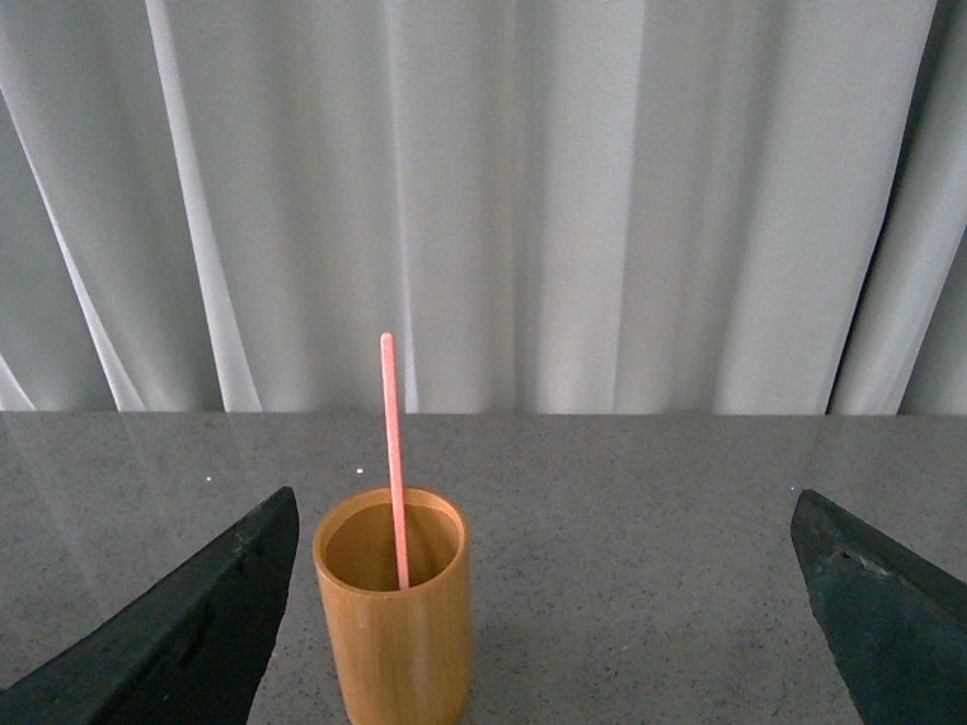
Operator: In the image from the wrist camera, what shift lines the gripper up on the holder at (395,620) in cm?
Robot: Left: 5.1 centimeters and down: 18.0 centimeters.
Operator: For alignment with the chopstick, what lateral step should the arm take in cm?
Robot: Left: 5.9 centimeters.
Operator: How far must I push the gripper forward so the fingertips line up with the holder in cm?
Robot: 11.4 centimeters.
